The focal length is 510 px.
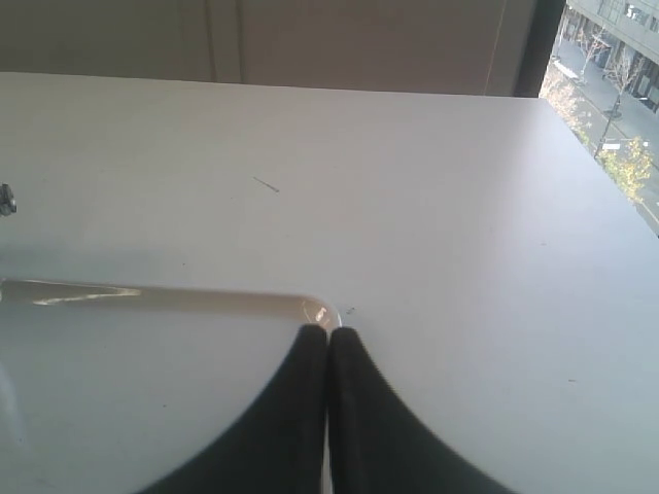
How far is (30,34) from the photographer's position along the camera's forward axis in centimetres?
76.4

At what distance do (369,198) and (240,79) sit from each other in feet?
1.323

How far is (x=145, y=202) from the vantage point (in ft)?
1.614

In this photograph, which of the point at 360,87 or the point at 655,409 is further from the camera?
the point at 360,87

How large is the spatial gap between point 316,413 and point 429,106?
66.0 centimetres

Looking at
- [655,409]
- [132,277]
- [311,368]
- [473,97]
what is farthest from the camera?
[473,97]

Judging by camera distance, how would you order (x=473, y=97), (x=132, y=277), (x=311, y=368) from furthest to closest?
1. (x=473, y=97)
2. (x=132, y=277)
3. (x=311, y=368)

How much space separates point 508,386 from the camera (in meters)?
0.315

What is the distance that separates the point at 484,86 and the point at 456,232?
45.3 centimetres

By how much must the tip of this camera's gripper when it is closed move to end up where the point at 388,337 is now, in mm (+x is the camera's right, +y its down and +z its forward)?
(40, 44, 228)

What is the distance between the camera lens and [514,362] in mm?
330

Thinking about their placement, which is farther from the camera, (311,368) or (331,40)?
(331,40)

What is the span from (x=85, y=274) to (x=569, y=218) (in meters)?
0.420

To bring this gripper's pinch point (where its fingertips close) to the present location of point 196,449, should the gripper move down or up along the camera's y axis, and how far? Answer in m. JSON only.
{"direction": "down", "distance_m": 0.090}

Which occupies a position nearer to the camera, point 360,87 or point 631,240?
point 631,240

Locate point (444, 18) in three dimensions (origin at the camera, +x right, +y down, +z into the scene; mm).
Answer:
(173, -306, 760)

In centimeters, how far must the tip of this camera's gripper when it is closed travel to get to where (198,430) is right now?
20.4

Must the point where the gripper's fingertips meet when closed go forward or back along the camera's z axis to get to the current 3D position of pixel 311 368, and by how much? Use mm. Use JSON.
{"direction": "back", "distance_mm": 25}

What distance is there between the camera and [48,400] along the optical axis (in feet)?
1.005

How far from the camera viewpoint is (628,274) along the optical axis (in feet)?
1.327

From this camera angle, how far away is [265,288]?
38.9cm

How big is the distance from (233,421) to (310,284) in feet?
0.412

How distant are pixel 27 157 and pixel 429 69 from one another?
57.0 centimetres

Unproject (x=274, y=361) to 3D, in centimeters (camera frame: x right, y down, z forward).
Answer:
(-3.5, 9.0, 33.1)

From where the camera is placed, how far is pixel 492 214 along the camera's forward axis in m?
0.474

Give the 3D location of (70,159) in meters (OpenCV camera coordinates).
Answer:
(-0.285, -0.072, 0.567)

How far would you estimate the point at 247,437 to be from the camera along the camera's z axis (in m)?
0.073
